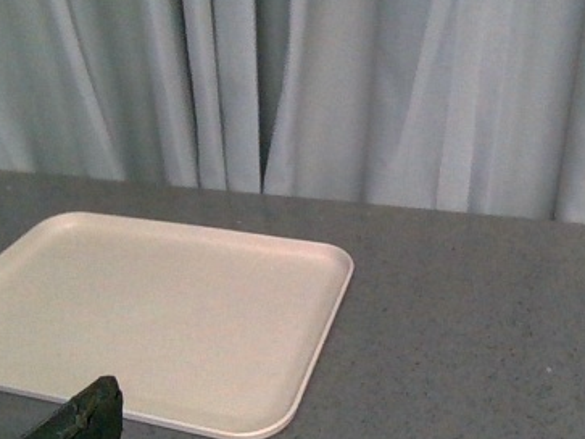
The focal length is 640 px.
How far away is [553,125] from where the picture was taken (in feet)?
1.913

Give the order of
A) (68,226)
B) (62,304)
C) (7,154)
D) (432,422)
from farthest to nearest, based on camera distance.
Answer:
1. (7,154)
2. (68,226)
3. (62,304)
4. (432,422)

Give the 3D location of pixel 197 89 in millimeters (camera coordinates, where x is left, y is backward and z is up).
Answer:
(92, -645, 127)

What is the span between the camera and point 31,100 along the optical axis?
0.740 metres

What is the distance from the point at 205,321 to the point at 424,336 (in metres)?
0.169

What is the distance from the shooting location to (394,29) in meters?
0.558

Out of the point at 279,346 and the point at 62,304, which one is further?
the point at 62,304

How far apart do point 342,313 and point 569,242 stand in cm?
23.9

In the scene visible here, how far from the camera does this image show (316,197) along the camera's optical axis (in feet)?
2.256

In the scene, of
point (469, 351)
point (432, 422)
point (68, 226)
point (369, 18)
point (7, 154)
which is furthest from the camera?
point (7, 154)

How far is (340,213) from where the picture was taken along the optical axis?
0.651m

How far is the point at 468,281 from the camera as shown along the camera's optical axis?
1.753ft

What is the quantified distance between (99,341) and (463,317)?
0.280 meters

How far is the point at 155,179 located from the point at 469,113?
0.358 m

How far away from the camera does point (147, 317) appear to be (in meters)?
0.514

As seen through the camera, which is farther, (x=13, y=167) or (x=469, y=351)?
(x=13, y=167)

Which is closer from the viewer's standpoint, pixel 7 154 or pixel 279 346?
pixel 279 346

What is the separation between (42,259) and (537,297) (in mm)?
436

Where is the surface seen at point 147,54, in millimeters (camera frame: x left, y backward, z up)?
(140, -645, 160)

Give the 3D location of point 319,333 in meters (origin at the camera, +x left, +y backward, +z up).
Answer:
(-0.021, -0.477, -0.085)

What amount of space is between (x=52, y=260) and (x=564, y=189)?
479 mm

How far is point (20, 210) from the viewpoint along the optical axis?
2.267ft

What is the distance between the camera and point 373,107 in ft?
1.996
